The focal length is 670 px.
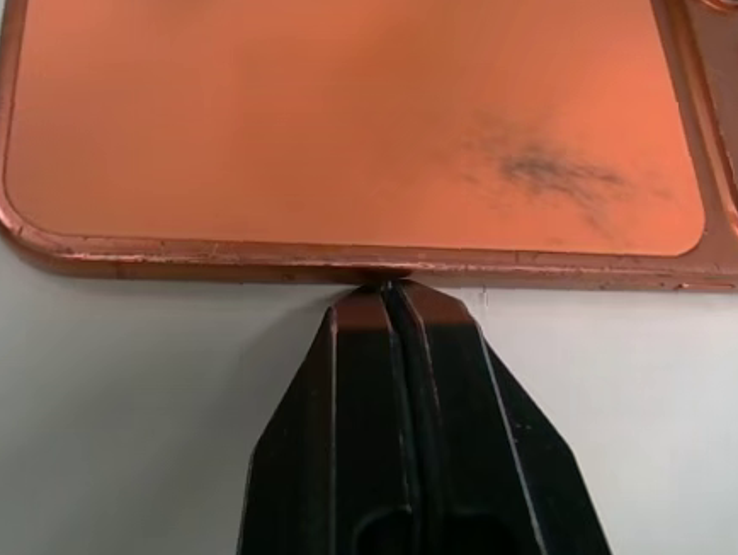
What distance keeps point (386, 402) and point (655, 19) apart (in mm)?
97

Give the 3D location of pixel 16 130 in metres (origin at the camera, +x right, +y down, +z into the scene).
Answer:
(-0.046, -0.019, 0.086)

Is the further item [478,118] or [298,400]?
[478,118]

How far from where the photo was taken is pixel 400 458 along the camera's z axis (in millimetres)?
60

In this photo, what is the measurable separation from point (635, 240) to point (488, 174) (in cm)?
2.6

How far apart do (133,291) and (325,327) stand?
3.5 centimetres

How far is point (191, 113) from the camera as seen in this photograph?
0.094 meters

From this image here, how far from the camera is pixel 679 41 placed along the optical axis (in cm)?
12.3

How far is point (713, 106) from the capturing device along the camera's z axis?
0.119 meters

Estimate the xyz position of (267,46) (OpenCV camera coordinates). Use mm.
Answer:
(-15, -34, 100)

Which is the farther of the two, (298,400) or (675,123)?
(675,123)

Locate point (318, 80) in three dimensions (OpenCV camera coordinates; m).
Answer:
(-0.008, -0.029, 0.101)

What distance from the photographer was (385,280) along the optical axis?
0.098 meters

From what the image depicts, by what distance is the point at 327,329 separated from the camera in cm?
7.3

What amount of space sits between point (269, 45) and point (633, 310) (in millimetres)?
74

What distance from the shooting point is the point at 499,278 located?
103mm

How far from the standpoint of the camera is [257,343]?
94 millimetres

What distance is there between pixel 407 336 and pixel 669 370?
0.063 meters

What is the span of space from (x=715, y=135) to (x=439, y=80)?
0.051m

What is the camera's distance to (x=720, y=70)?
122mm

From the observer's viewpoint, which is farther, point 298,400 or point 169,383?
point 169,383
